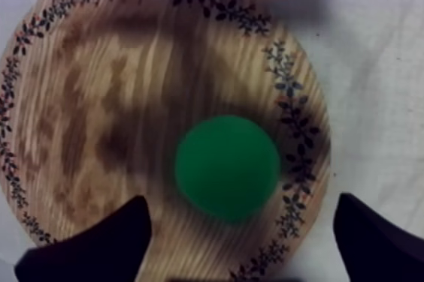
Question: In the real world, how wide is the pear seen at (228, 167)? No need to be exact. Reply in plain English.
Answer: Around 6 centimetres, I'd say.

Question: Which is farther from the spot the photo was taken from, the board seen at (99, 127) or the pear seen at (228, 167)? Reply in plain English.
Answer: The board.

